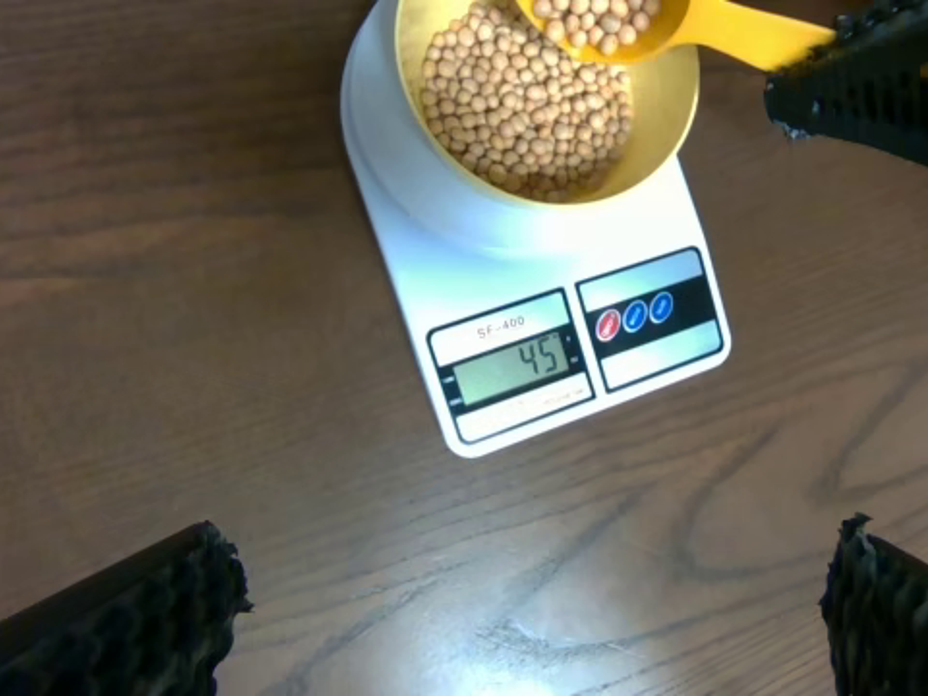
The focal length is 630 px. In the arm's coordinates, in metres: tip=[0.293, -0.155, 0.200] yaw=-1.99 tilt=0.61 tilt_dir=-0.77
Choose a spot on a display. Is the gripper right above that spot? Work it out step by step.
Display: pixel (522, 364)
Spot straight below the gripper: (431, 467)
Offset right in the image ≈ 0.038 m
Offset up in the image ≈ 0.049 m
Image right, in the arm's axes = (cos(yaw), sin(yaw)) = (cos(-1.99), sin(-1.99)) = (-0.407, -0.913)
Image up, in the arm's axes = (-sin(yaw), cos(yaw)) = (0.913, -0.407)
Move = offset right × image right + offset up × image up = 0.038 × (-0.407, -0.913) + 0.049 × (0.913, -0.407) = (0.029, -0.055) m
New position = tip + move = (0.293, -0.155) + (0.029, -0.055) = (0.322, -0.210) m
Distance to move = √(0.029² + (-0.055)²) = 0.062 m
Lined up (within 0.02 m)? 0.062 ≥ 0.02, so no
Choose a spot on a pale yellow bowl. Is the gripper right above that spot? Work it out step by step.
Pale yellow bowl: pixel (664, 76)
Spot straight below the gripper: (431, 467)
Offset right in the image ≈ 0.086 m
Offset up in the image ≈ 0.168 m
Image right, in the arm's axes = (cos(yaw), sin(yaw)) = (cos(-1.99), sin(-1.99)) = (-0.407, -0.913)
Image up, in the arm's axes = (-sin(yaw), cos(yaw)) = (0.913, -0.407)
Move = offset right × image right + offset up × image up = 0.086 × (-0.407, -0.913) + 0.168 × (0.913, -0.407) = (0.118, -0.147) m
New position = tip + move = (0.293, -0.155) + (0.118, -0.147) = (0.411, -0.302) m
Distance to move = √(0.118² + (-0.147)²) = 0.189 m
Lined up (within 0.02 m)? 0.189 ≥ 0.02, so no
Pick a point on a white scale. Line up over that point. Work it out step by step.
White scale: pixel (561, 321)
Spot straight below the gripper: (431, 467)
Offset right in the image ≈ 0.056 m
Offset up in the image ≈ 0.069 m
Image right, in the arm's axes = (cos(yaw), sin(yaw)) = (cos(-1.99), sin(-1.99)) = (-0.407, -0.913)
Image up, in the arm's axes = (-sin(yaw), cos(yaw)) = (0.913, -0.407)
Move = offset right × image right + offset up × image up = 0.056 × (-0.407, -0.913) + 0.069 × (0.913, -0.407) = (0.040, -0.079) m
New position = tip + move = (0.293, -0.155) + (0.040, -0.079) = (0.333, -0.234) m
Distance to move = √(0.040² + (-0.079)²) = 0.089 m
Already lined up (within 0.02 m)? 0.089 ≥ 0.02, so no
